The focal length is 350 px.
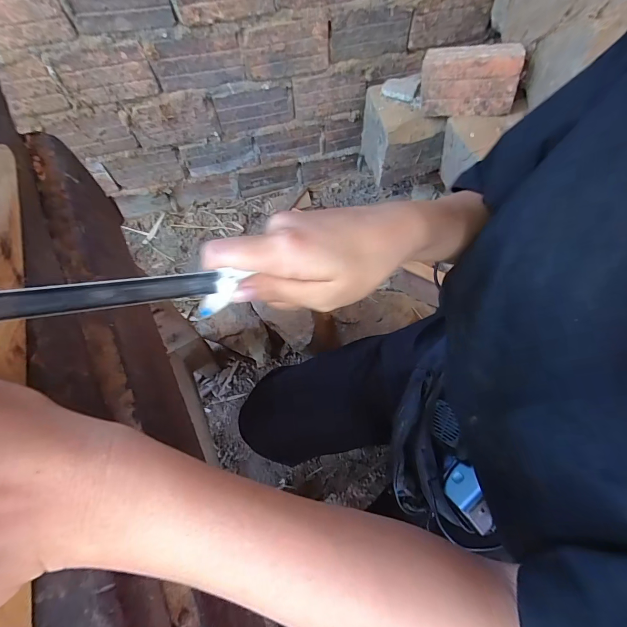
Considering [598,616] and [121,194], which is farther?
[121,194]

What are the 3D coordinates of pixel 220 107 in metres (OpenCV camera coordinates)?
(-0.209, -0.463, 0.793)

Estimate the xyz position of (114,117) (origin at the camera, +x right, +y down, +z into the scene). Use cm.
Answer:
(-43.1, -42.3, 76.4)

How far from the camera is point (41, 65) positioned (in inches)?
25.82

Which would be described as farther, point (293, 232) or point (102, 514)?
point (293, 232)

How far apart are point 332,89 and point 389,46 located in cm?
14.5

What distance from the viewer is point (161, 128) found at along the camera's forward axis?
0.802 metres

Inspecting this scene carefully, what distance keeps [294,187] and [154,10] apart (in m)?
0.498

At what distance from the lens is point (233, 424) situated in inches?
30.54

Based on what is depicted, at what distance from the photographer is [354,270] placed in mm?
194

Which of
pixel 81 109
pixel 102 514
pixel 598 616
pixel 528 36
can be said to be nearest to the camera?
pixel 102 514

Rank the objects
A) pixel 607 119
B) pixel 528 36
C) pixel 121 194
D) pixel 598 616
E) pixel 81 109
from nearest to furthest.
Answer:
pixel 598 616
pixel 607 119
pixel 528 36
pixel 81 109
pixel 121 194

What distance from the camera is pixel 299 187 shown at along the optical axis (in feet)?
3.373

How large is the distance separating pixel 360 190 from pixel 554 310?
909 mm

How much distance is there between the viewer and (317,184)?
103.9 cm

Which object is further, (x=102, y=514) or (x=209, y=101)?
(x=209, y=101)

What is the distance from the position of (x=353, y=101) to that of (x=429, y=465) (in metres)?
0.830

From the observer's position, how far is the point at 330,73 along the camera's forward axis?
78.4 centimetres

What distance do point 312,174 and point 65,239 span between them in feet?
2.850

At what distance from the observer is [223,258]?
183 millimetres

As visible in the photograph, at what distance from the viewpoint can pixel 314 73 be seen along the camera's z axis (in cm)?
77.5

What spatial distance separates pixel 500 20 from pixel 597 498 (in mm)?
919

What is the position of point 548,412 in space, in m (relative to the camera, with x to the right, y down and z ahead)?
(0.148, 0.062, 0.223)
